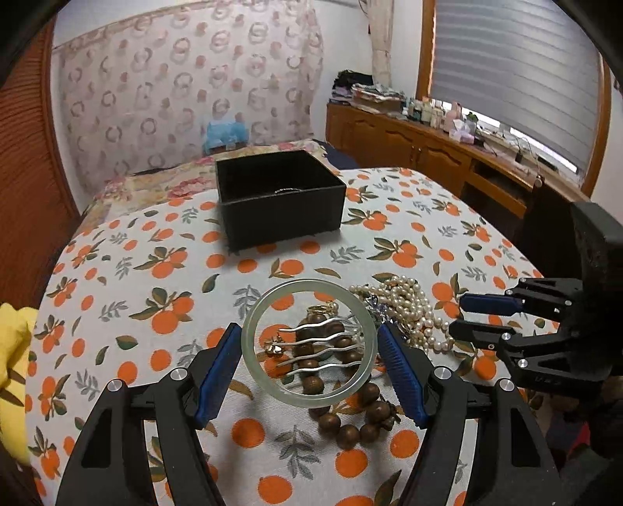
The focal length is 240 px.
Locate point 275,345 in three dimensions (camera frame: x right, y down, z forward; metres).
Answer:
(-0.026, 0.059, 0.168)

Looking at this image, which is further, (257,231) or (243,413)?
(257,231)

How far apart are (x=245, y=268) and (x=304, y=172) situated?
17.5cm

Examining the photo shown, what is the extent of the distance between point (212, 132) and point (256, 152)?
0.80 m

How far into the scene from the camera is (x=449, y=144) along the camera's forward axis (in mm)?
1083

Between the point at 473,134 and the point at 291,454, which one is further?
the point at 473,134

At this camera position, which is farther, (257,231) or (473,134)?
(473,134)

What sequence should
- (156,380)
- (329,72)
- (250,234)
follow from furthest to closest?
(329,72), (250,234), (156,380)

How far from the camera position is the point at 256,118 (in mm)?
1761

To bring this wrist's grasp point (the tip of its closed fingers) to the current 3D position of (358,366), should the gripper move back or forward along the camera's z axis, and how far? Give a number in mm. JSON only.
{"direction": "forward", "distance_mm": 24}

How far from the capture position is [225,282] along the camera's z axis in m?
0.21

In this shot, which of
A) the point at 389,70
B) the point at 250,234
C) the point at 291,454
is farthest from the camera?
the point at 389,70

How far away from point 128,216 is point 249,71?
1938mm

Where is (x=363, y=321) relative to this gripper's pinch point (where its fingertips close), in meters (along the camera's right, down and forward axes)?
(0.029, -0.004, -0.004)

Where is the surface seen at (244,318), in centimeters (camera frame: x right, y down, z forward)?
(-5.4, 4.3, 18.4)

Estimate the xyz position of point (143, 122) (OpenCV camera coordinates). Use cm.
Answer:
(-133.9, -114.0, 130.2)

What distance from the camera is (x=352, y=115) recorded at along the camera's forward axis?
1712mm

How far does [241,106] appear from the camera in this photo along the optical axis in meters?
1.65

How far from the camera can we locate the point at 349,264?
0.23 m

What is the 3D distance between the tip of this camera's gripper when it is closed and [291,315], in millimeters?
61

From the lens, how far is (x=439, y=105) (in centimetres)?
142.5

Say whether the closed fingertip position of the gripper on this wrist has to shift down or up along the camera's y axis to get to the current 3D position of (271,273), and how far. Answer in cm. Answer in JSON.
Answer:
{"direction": "up", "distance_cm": 2.7}

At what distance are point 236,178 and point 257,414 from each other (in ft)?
0.92

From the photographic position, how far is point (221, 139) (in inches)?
66.22

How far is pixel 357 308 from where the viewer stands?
0.13 metres

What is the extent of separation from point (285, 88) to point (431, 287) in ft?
7.04

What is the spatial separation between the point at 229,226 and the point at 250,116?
201.3 cm
